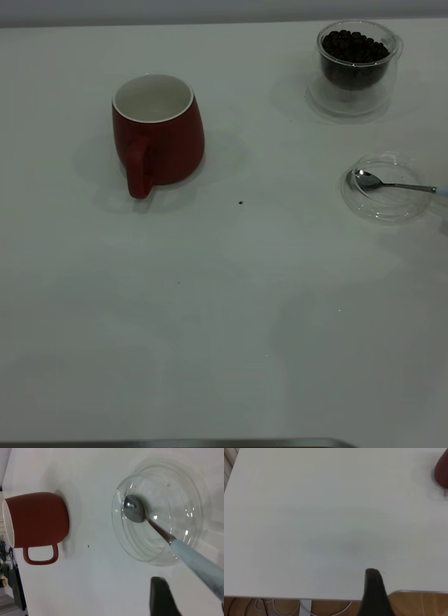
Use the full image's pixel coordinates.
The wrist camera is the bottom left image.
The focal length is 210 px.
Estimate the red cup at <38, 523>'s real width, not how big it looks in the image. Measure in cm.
10.9 cm, roughly.
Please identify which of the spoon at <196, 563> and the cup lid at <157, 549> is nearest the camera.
Closer: the spoon
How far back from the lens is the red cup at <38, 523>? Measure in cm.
Depth: 32.9 cm.
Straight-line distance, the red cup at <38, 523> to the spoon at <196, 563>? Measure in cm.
approx 26.3 cm
